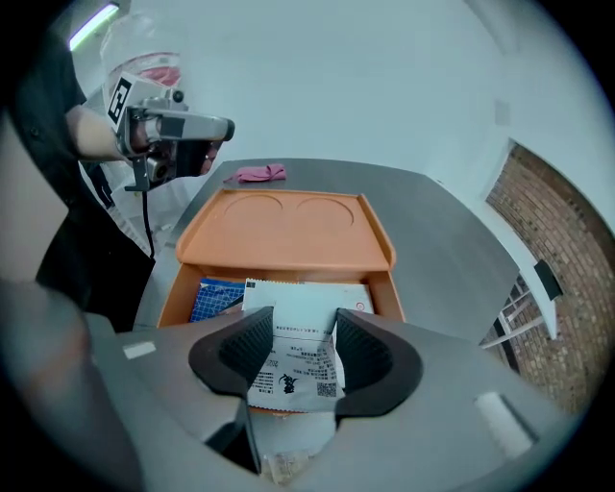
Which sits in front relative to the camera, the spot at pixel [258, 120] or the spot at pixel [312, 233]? The spot at pixel [312, 233].
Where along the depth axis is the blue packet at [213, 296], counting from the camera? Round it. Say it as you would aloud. Sixteen centimetres.
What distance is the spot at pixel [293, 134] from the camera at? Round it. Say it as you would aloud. Fifty-three centimetres.
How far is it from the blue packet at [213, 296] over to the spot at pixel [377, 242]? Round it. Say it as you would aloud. Twenty-one centimetres.
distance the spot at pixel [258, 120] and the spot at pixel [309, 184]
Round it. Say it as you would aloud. Thirty-seven centimetres.
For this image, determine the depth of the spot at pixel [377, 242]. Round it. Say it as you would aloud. Seventeen centimetres.
